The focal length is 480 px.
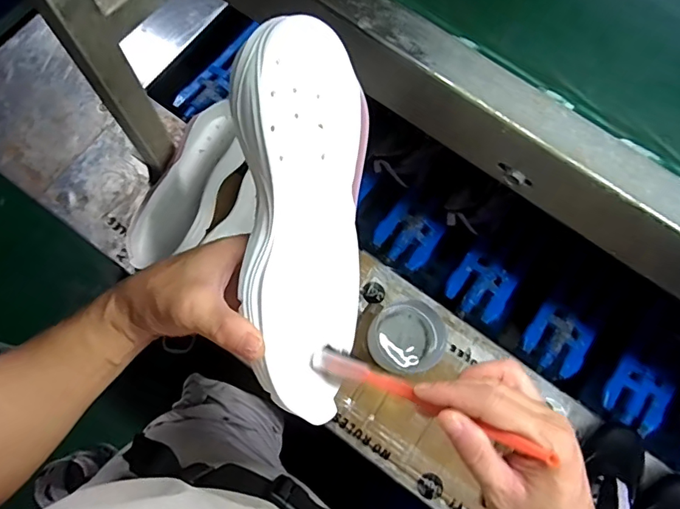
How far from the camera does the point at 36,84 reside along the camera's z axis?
0.75 m

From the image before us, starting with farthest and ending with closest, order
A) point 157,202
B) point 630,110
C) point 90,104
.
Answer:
point 90,104 > point 157,202 > point 630,110

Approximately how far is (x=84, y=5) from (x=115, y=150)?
0.32 m

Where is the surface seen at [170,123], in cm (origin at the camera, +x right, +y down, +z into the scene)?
(-26.4, -20.4, 74.5)

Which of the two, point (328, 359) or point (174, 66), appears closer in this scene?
point (328, 359)

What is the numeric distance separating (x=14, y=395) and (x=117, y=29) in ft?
1.17

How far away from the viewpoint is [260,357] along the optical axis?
0.30 m

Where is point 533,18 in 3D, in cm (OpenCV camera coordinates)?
(15.8, -19.3, 39.0)

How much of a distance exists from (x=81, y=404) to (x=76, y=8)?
34.4 cm

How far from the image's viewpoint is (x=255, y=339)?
0.993 ft

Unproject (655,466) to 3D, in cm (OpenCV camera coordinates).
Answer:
(42.6, 28.7, 64.6)

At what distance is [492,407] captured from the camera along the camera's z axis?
29.5cm

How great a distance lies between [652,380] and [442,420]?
582 millimetres

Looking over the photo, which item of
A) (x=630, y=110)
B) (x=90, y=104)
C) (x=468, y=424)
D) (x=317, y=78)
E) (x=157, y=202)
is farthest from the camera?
(x=90, y=104)

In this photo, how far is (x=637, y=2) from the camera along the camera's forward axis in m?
0.40

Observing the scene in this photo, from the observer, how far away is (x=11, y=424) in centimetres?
33.4

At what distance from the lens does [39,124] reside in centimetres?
73.6

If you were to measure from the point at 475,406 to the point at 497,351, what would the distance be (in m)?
0.40

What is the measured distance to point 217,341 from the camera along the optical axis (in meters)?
0.30

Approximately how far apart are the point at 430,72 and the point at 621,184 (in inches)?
6.51

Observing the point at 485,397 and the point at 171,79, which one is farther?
the point at 171,79

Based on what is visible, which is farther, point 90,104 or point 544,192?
point 90,104

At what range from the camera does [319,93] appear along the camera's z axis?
13.11 inches
